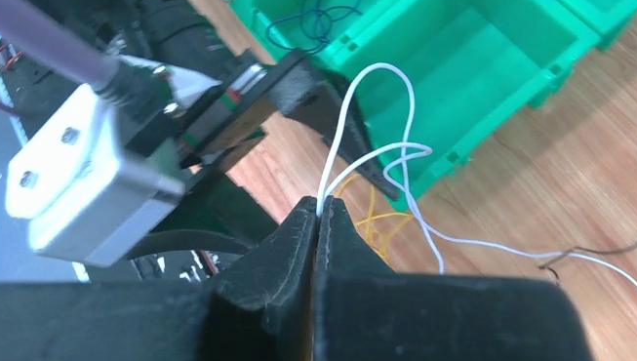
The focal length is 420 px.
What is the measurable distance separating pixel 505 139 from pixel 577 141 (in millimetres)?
54

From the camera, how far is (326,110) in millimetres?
182

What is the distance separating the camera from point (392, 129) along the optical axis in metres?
0.373

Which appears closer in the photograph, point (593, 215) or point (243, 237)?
point (243, 237)

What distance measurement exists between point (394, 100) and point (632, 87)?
0.189 meters

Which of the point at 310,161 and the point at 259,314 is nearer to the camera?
the point at 259,314

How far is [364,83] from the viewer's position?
36.9 cm

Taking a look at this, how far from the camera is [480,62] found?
0.356 meters

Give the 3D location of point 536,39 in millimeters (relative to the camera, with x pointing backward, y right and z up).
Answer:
(-312, 169, 109)

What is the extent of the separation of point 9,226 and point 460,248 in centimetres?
49.8

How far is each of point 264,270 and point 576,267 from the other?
1.031ft

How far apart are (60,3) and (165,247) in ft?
0.366

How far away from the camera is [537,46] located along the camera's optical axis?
12.45 inches

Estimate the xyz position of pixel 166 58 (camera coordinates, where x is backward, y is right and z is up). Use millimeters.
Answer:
(-192, -70, 57)

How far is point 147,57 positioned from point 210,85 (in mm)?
43

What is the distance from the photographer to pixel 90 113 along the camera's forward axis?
4.80 inches

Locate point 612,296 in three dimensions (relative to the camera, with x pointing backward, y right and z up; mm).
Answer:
(-305, 218, -86)

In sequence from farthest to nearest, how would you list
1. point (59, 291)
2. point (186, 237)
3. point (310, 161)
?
point (310, 161) → point (186, 237) → point (59, 291)

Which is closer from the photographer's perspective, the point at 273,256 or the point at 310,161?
the point at 273,256

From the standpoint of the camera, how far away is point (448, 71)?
36.3 centimetres

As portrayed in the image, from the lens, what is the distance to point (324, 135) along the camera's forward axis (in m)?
0.201

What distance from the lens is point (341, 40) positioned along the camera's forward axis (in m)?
0.317

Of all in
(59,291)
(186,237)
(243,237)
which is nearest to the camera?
(59,291)
